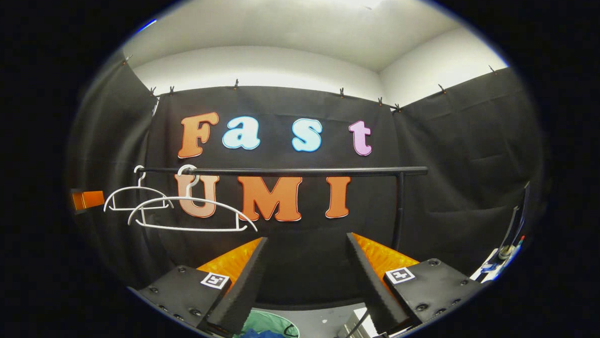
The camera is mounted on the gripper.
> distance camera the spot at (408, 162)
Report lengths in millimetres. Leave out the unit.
1068
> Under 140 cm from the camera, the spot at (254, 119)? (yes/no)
Yes.
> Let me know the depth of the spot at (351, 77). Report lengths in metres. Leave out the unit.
1.540
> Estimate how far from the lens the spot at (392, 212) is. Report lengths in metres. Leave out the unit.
1.066
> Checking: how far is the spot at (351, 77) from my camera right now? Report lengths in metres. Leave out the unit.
1.542
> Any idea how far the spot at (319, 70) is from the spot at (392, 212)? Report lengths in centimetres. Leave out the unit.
172.1
